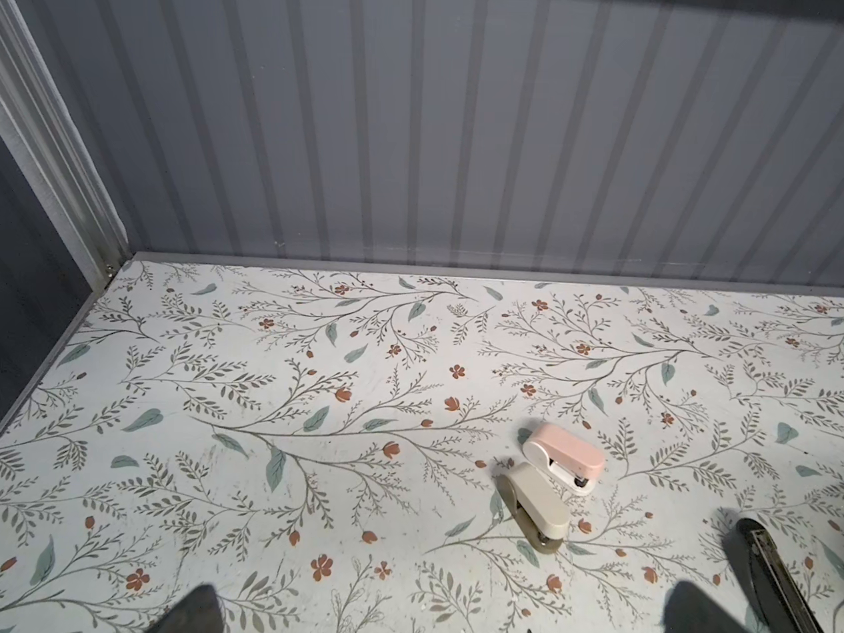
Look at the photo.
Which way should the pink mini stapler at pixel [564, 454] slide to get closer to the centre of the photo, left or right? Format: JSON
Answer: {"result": "left"}
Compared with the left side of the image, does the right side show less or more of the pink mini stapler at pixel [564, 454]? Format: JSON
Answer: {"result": "more"}
